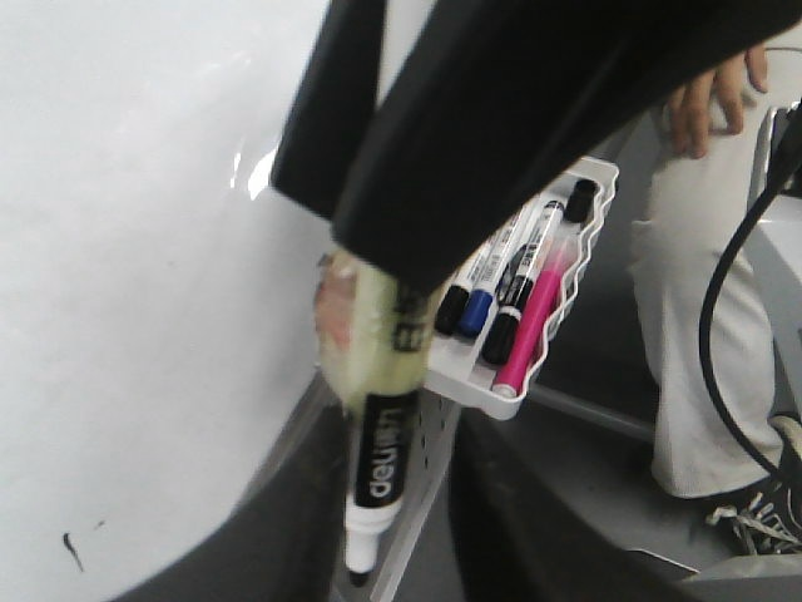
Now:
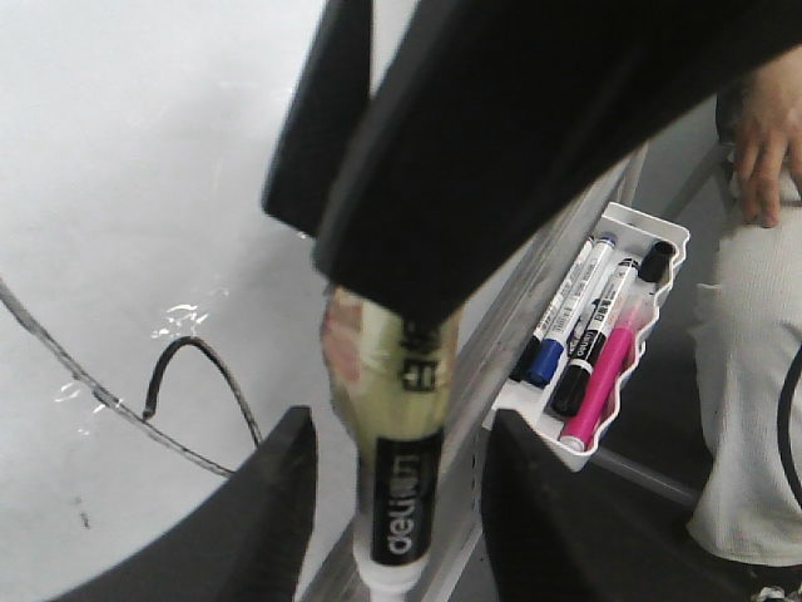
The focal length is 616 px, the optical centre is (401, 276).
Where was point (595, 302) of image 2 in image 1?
[523, 248]
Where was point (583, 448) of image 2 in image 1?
[515, 394]
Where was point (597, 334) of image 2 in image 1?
[524, 279]
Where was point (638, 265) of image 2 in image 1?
[563, 206]
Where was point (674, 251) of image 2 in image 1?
[598, 189]
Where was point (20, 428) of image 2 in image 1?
out of view
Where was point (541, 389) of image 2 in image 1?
[473, 340]
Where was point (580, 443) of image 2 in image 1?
[512, 390]
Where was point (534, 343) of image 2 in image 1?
[463, 294]
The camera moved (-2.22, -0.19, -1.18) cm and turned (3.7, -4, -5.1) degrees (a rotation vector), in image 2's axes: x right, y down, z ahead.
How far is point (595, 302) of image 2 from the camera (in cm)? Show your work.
Match in image 1: (523, 248)
Lens distortion: small
With the camera's turn undone = (523, 248) rotated by (-3.7, 4, 5.1) degrees = (569, 301)
Shift in x = 569 - 595 = -26 px
Pixels from centre = 569 - 401 = 168 px
Depth = (focal length × move right - pixels from centre × move ahead) / shift = (616 × (-2.22) - 168 × (-1.18)) / (-26) = (-1367.52 - (-198.24)) / (-26) = -1169.28 / (-26) = 45.0 cm
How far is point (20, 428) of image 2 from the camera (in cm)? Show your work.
Match in image 1: out of view, so can't triangulate
Depth by eye ≈ 14.8 cm
